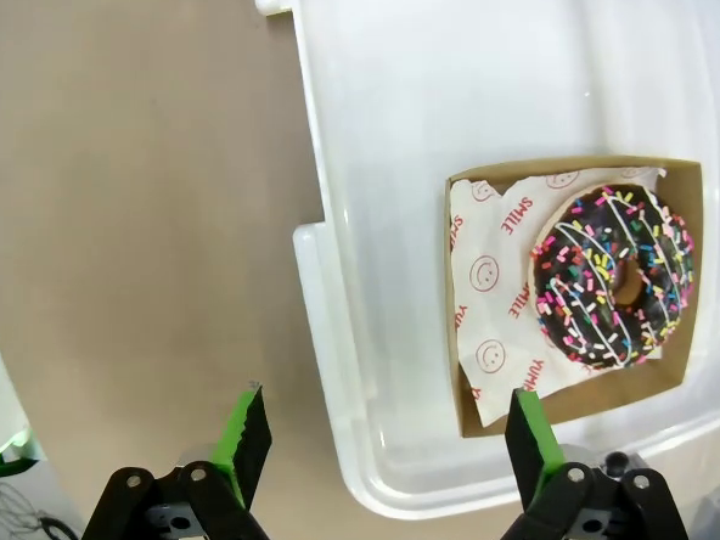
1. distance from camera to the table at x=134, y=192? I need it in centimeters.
It's about 21.2 centimeters away.
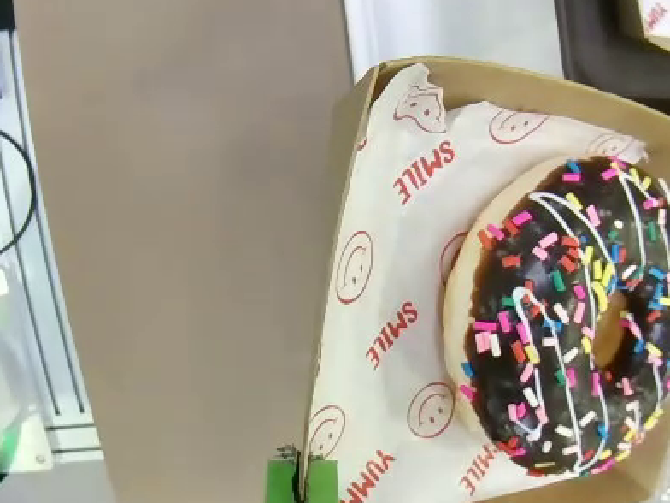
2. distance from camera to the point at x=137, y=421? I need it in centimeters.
It's about 47.7 centimeters away.
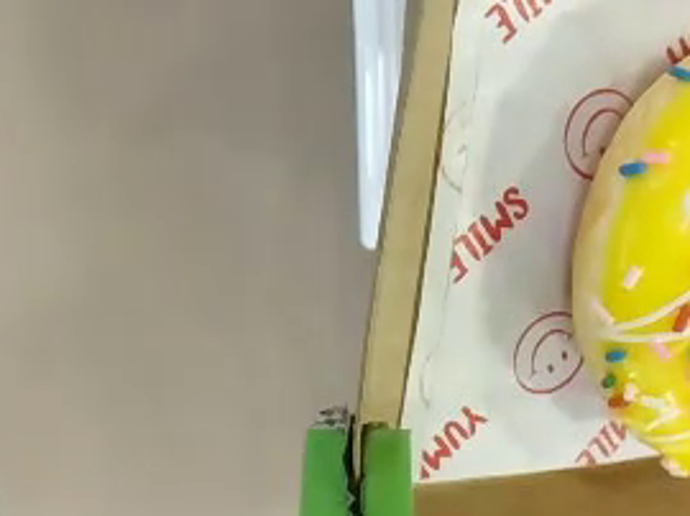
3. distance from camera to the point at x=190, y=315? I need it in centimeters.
It's about 49.7 centimeters away.
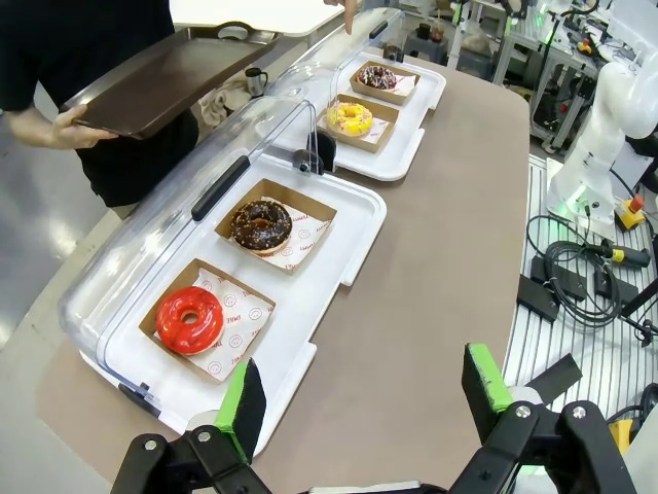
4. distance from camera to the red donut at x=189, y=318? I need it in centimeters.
It's about 47.4 centimeters away.
